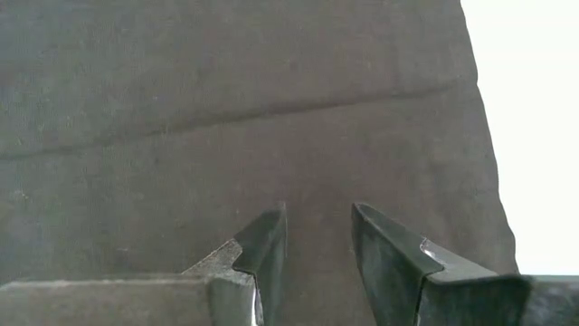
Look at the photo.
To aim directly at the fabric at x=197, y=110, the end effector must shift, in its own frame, up.
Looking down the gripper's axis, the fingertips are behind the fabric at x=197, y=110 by 4 cm.
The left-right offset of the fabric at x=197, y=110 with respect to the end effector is 5 cm left.
